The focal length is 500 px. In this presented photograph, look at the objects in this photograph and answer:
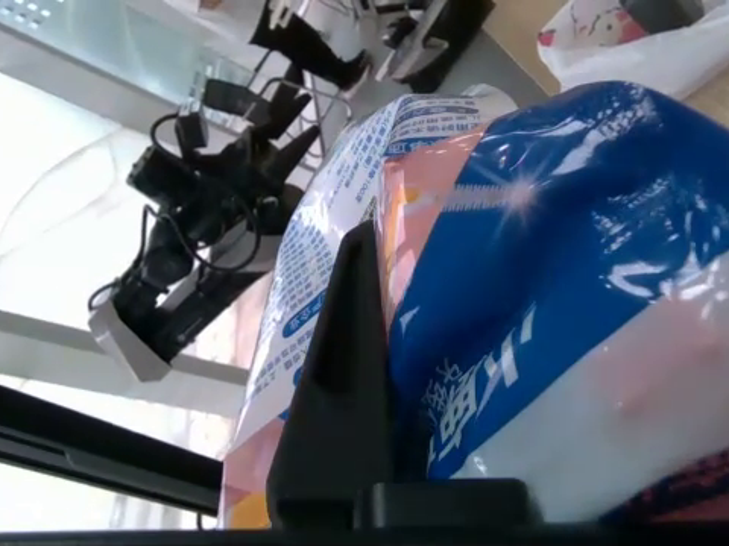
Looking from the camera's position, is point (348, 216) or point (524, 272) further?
point (348, 216)

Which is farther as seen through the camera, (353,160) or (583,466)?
(353,160)

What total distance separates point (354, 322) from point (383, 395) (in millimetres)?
16

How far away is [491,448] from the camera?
6.4 cm

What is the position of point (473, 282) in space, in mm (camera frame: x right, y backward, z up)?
(15, -69, -1)

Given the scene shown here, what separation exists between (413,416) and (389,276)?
0.023 meters

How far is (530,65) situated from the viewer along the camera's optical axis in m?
0.701

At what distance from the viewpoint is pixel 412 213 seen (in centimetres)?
8.4

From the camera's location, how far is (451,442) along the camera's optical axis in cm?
7.0

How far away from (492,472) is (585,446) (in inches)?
0.49

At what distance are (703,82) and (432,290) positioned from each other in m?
0.540

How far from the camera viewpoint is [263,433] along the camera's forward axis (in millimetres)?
117

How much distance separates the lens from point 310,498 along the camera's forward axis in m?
0.065

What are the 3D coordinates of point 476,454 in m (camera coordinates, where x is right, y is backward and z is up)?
(0.015, -0.065, -0.024)

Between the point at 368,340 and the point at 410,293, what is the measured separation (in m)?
0.012

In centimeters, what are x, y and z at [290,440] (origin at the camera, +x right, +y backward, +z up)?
(-1.1, -7.2, -2.4)

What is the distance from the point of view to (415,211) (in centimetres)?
8.3

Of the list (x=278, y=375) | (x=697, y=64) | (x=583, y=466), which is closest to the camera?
(x=583, y=466)

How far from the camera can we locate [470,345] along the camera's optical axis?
0.071 metres

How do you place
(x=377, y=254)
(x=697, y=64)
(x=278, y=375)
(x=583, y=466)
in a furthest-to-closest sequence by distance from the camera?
(x=697, y=64), (x=278, y=375), (x=377, y=254), (x=583, y=466)

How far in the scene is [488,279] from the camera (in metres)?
0.068
